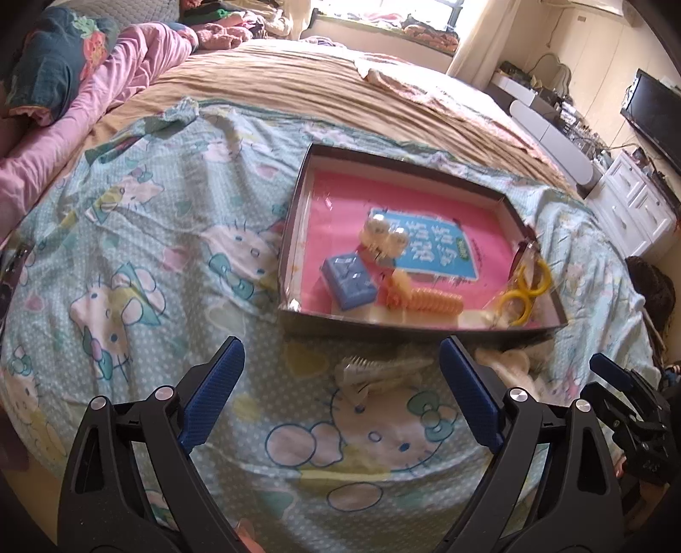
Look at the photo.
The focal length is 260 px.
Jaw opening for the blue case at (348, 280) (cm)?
About 3.3 cm.
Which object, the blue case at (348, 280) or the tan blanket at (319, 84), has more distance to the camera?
The farther one is the tan blanket.
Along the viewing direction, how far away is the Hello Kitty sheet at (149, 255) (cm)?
Roughly 19.9 cm.
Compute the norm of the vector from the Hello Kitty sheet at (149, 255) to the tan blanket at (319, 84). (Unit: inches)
Looks like 24.1 in.
